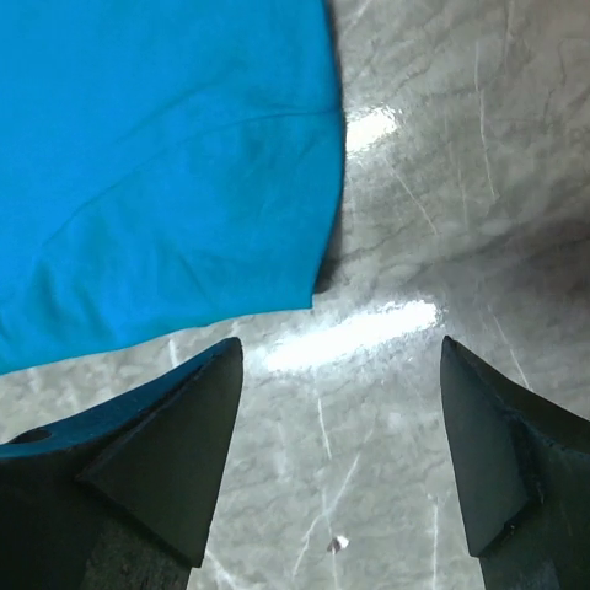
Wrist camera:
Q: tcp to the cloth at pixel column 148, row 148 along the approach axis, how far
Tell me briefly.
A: 3.6 in forward.
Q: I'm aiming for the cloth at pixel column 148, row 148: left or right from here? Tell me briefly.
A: Left, no doubt.
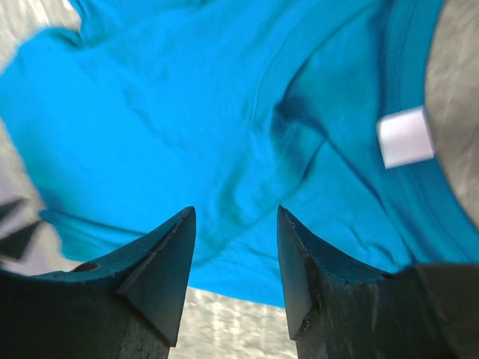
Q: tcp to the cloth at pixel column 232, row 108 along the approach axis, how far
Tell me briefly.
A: 4.0 in forward.
